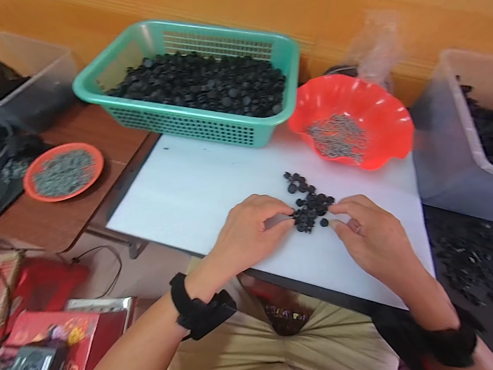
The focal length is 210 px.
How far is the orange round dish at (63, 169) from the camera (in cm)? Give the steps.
Opposite edges: (25, 191), (101, 153)
True size ~ 25.1 cm
Size in pixels = sqrt((101 - 25)**2 + (191 - 153)**2) = 85 px
Depth = focal length * true size / size in pixels = 210 * 25.1 / 85 = 62.0 cm
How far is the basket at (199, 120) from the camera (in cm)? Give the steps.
Opposite edges: (76, 77), (294, 109)
True size ~ 47.4 cm
Size in pixels = sqrt((294 - 76)**2 + (109 - 77)**2) = 220 px
Depth = focal length * true size / size in pixels = 210 * 47.4 / 220 = 45.2 cm
